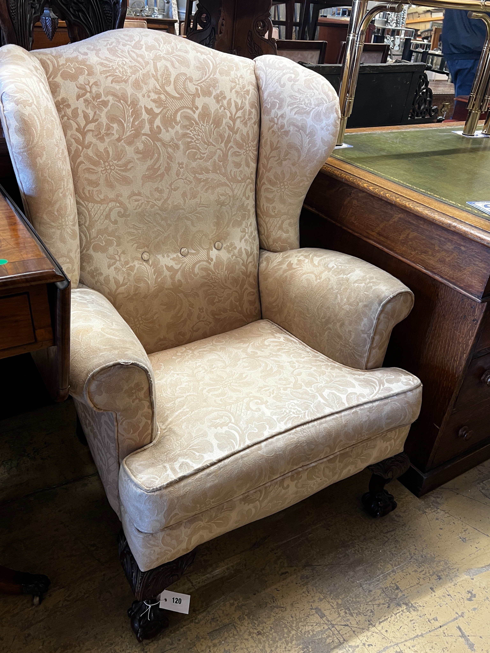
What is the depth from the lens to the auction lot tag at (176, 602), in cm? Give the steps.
Opposite edges: (160, 598), (189, 604)
Real size across the line of sight ≈ 6.5 cm
Size in pixels = sqrt((189 - 160)^2 + (604 - 598)^2) = 30 px
Focal length ≈ 500 px
Distance = focal length * real size / size in pixels = 500 * 6.5 / 30 = 108.3 cm
